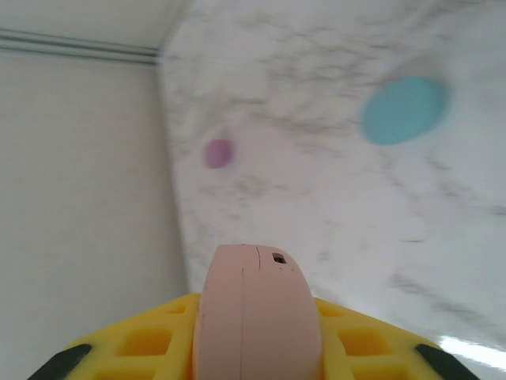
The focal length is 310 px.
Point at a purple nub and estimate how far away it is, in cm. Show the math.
Pixel: (218, 150)
Endpoints: (219, 139), (219, 167)
Apparent size = 167 - 139 = 28 px
Physical size ≈ 4.2 cm
Depth = focal length * physical size / apparent size = 310 * 4.2 / 28 = 46.5 cm
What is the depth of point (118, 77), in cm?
74.4
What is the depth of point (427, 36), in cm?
21.7
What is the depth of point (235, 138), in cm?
46.4
